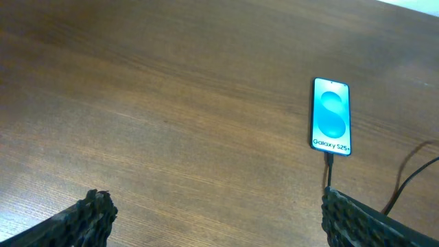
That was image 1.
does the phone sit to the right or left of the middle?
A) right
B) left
A

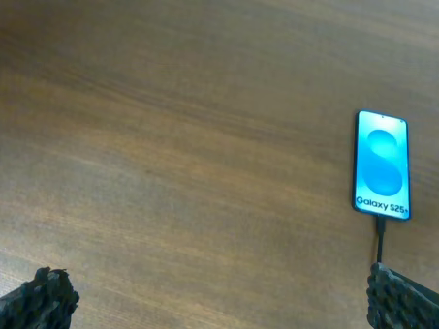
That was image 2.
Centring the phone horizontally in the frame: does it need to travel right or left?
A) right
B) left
B

